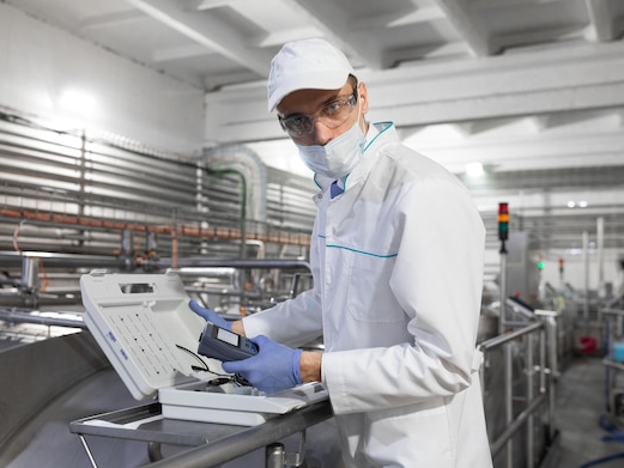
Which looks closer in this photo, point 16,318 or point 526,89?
point 16,318

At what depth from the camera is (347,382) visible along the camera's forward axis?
0.98 meters

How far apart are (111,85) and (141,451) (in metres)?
4.22

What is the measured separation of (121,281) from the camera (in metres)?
1.23

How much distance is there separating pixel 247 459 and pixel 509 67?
4094 mm

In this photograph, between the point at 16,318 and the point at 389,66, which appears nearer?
the point at 16,318

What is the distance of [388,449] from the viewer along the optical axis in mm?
1054

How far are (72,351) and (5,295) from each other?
3.14ft

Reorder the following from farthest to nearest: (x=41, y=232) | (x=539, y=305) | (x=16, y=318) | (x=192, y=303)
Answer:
1. (x=539, y=305)
2. (x=41, y=232)
3. (x=16, y=318)
4. (x=192, y=303)

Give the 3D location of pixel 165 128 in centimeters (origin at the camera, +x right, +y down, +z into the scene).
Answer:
(-125, -91, 559)

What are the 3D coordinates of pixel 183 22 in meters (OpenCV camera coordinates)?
(-0.85, -1.41, 4.32)

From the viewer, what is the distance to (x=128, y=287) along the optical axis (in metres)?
1.31

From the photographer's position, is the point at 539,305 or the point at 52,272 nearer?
the point at 52,272

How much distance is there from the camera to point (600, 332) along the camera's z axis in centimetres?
847

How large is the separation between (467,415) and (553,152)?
5910 millimetres

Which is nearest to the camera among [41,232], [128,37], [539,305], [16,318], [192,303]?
[192,303]

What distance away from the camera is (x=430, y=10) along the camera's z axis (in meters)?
4.26

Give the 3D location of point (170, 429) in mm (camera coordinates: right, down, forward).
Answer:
(-208, 287, 959)

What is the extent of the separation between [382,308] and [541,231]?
24.8 feet

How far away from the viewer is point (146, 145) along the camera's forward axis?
531 cm

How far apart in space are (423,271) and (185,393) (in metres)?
0.41

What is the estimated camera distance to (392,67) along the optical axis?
204 inches

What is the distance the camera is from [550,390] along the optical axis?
13.5 ft
